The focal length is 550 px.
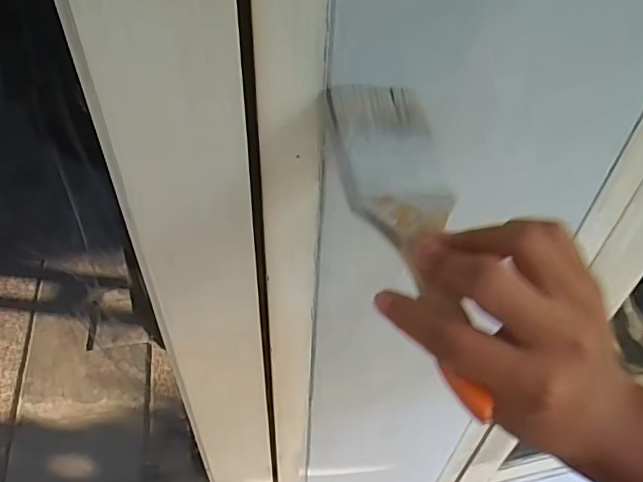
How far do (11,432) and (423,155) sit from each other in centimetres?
177.1

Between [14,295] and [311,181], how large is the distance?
206.5 centimetres

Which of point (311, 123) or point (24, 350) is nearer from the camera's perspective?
point (311, 123)

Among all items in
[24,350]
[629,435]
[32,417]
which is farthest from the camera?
[24,350]

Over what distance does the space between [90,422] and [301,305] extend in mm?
1448

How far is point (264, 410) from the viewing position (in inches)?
25.08

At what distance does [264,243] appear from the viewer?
16.99 inches

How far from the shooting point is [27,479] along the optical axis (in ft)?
5.157

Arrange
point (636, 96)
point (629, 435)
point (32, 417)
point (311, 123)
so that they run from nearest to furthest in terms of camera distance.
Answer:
point (629, 435)
point (311, 123)
point (636, 96)
point (32, 417)

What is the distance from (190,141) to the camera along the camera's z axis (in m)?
0.317

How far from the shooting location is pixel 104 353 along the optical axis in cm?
179.6

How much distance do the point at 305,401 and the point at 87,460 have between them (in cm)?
129.4

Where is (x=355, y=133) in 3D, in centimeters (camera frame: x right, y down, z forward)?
(2.0, -6.3, 32.4)

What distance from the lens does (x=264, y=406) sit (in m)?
0.632

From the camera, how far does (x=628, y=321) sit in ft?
5.859

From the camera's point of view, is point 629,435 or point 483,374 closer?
point 483,374

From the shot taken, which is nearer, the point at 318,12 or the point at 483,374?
the point at 483,374

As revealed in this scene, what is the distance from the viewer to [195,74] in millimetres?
292

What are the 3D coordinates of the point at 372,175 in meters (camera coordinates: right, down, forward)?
(0.028, -0.037, 0.308)

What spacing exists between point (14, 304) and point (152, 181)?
2042mm

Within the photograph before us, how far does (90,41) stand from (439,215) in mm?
199

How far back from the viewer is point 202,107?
0.305 m

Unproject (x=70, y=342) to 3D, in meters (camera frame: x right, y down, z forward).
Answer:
(-0.868, 0.350, 1.886)
